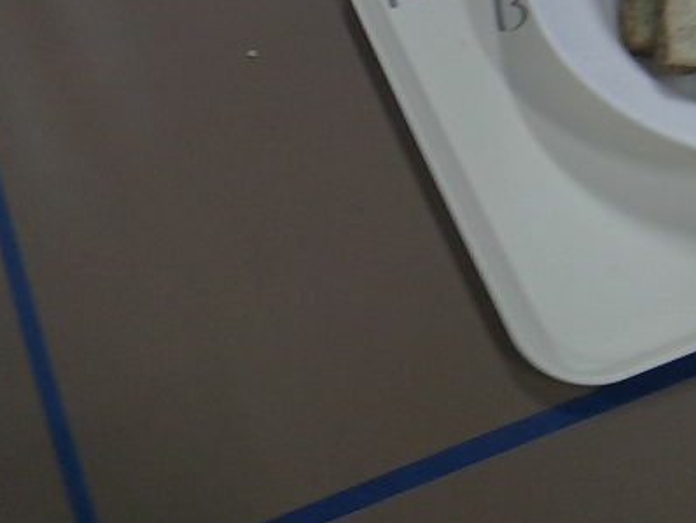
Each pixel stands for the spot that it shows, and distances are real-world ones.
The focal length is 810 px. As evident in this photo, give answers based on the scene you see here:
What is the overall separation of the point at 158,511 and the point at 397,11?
0.896 feet

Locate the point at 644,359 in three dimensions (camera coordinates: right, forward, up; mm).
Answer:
(126, 343, -42)

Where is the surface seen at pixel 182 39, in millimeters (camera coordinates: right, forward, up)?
(-88, 441, 119)

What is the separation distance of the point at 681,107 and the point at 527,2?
0.306 ft

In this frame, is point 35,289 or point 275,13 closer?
point 35,289

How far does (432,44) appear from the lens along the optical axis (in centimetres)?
41.6

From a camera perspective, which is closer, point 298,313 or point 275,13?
point 298,313

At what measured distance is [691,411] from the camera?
1.114ft

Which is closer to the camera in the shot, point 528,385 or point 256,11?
point 528,385

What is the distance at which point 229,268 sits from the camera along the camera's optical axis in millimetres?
393

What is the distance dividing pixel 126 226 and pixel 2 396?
101 mm

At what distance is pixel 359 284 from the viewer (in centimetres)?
38.1

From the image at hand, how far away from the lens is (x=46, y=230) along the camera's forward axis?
41.5 cm

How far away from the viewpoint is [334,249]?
38.8 cm

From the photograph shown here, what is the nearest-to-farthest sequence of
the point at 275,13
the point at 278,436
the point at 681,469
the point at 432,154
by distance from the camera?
the point at 681,469, the point at 278,436, the point at 432,154, the point at 275,13

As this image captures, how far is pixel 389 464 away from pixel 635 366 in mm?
113

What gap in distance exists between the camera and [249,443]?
0.364 m

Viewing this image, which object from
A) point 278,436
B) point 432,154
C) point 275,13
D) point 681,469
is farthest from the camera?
point 275,13

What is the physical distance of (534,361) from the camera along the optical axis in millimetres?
347

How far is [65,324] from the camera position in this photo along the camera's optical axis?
39.7 centimetres

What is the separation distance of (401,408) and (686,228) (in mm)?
151

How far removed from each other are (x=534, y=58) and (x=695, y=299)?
14.1 cm

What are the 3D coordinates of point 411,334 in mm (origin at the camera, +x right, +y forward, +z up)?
(29, 369, -33)
